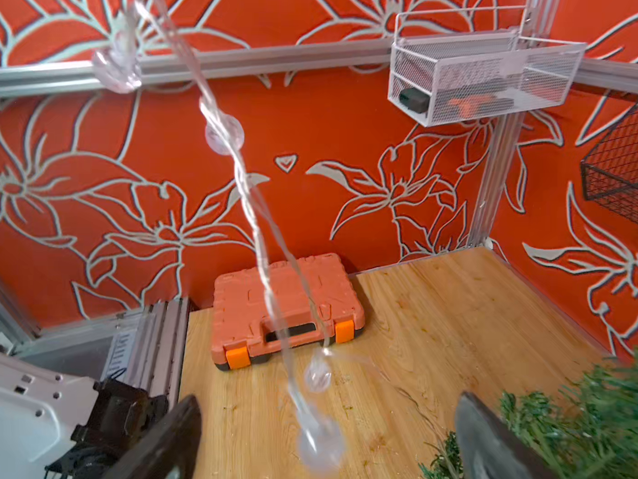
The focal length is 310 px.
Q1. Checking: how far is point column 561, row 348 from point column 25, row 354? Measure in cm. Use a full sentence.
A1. The 3D distance between point column 561, row 348 and point column 25, row 354 comes to 97.9 centimeters.

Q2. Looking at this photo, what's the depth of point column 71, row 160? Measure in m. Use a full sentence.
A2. Point column 71, row 160 has a depth from the camera of 0.502 meters.

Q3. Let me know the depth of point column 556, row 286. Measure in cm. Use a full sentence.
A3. Point column 556, row 286 lies at roughly 62.0 centimeters from the camera.

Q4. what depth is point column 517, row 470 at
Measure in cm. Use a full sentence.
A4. From the viewpoint of this photo, point column 517, row 470 is 6.6 centimeters away.

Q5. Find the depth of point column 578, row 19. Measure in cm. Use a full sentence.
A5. Point column 578, row 19 lies at roughly 49.4 centimeters from the camera.

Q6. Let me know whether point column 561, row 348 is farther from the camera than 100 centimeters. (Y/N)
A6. N.

